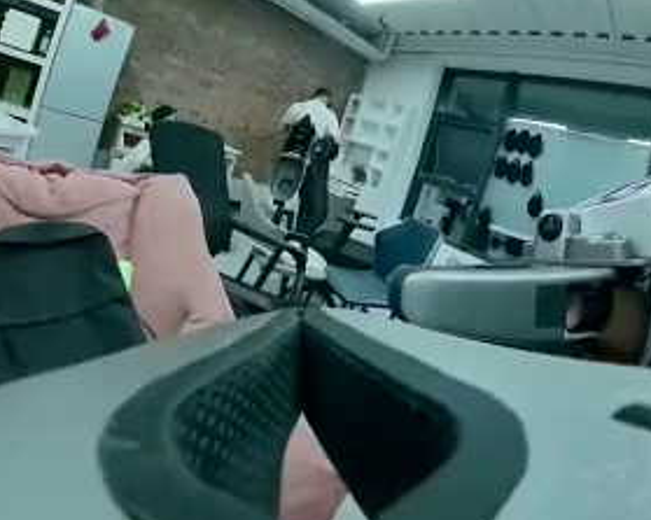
Does the surface at (225, 54) lie farther from the camera than the surface at (521, 241)? No
Looking at this photo, what's the depth of the surface at (115, 136)? Use a full sentence. The surface at (115, 136) is at a depth of 2.70 m.
So which is further, the surface at (404, 239) or the surface at (565, 194)? Use a full sentence. Looking at the surface at (404, 239) and the surface at (565, 194), the one further back is the surface at (565, 194).
Estimate the distance from the camera to the surface at (323, 57). Use a full sentence. The image puts the surface at (323, 57) at a depth of 4.21 m.
The surface at (477, 57) is how far from the camera? Use a full sentence. Looking through the camera, the surface at (477, 57) is about 3.80 m away.
